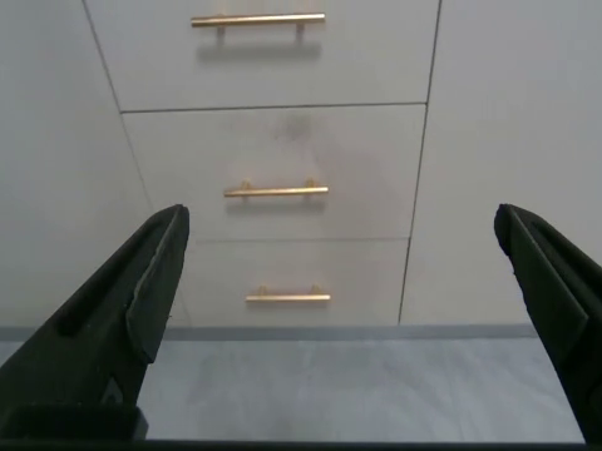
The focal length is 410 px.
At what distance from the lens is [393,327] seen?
873 mm

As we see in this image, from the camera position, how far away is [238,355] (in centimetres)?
89.4

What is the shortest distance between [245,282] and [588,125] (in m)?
0.613

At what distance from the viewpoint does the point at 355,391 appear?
808mm

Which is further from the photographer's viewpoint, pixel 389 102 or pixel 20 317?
pixel 20 317

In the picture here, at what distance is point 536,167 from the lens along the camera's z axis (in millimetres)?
599

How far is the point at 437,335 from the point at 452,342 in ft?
0.112

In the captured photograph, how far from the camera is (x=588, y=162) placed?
1.947ft

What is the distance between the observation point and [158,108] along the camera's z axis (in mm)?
561

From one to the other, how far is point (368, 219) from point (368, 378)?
14.01 inches

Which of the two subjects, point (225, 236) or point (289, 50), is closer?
point (289, 50)

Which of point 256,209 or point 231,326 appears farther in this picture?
point 231,326

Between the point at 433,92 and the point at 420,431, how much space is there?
60.1 cm

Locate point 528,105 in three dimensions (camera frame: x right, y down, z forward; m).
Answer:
(0.309, -0.163, 0.542)

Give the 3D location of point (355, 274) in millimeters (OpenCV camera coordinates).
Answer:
(102, 92, 758)

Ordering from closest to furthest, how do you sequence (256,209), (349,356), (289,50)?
(289,50) < (256,209) < (349,356)

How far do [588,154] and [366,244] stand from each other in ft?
1.184

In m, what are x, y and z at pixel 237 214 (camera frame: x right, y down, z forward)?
(-0.103, -0.018, 0.676)

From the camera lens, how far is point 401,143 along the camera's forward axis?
58.0 cm

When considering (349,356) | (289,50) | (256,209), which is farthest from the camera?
(349,356)

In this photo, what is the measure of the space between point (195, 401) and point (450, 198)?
2.047ft

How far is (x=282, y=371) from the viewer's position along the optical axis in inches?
33.65

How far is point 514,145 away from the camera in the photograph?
0.579m
